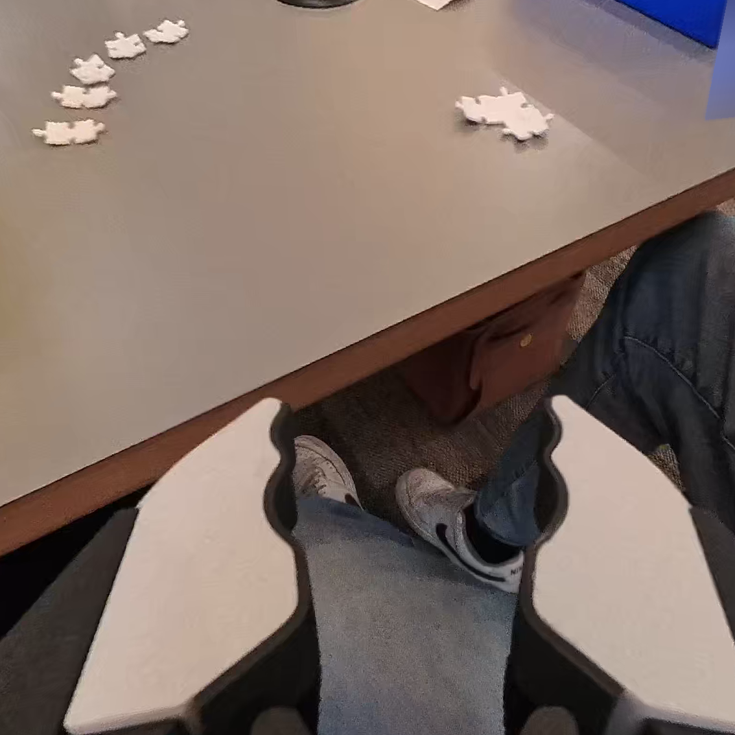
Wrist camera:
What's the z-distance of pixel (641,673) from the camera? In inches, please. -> 2.2 in.
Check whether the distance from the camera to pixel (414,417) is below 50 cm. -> No.
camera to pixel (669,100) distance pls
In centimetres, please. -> 42.3 cm.
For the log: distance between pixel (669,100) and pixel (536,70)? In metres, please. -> 0.109 m.
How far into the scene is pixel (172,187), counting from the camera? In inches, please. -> 14.2 in.
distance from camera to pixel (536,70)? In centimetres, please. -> 45.8 cm.
